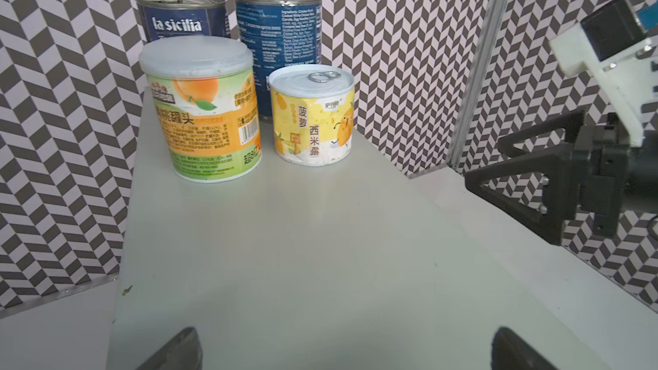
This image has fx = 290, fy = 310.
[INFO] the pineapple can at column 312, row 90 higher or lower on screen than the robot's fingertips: Higher
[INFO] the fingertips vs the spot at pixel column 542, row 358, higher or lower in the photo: Higher
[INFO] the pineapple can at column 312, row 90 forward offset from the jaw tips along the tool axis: 18 cm
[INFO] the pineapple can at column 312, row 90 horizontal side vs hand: Left
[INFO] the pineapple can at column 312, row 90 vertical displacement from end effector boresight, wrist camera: 4 cm up
